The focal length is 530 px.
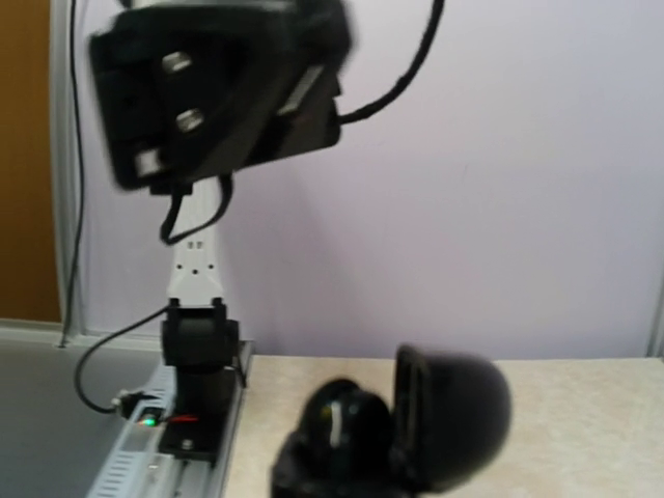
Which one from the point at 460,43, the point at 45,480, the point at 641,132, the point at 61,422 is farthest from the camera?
the point at 641,132

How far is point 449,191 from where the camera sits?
802 mm

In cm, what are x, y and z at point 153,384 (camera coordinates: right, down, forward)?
(-23.8, 18.5, 69.3)

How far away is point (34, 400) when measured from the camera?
61.7 centimetres

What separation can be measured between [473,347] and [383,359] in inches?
6.61

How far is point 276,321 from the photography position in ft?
2.78

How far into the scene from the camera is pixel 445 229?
81.7cm

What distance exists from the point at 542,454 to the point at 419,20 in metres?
0.61

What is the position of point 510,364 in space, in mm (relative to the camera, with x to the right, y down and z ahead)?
(292, 183, 804)

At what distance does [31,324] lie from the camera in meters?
0.82

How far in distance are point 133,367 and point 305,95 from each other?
68.2cm

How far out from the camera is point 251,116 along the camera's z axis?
0.15 metres

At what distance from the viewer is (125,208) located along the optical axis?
789 mm

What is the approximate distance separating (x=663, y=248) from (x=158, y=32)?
37.14 inches

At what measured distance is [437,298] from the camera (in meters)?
0.84

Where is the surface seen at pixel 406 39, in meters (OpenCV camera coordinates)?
(0.116, -0.304, 0.735)

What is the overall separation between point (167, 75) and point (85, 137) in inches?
26.38

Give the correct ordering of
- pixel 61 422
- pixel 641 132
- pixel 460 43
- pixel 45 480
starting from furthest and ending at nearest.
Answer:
pixel 641 132, pixel 460 43, pixel 61 422, pixel 45 480

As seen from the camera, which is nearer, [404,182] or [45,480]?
[45,480]

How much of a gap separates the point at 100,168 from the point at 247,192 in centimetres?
23.2

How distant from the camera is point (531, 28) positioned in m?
0.74

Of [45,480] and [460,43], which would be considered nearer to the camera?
[45,480]

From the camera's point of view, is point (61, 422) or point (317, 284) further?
point (317, 284)
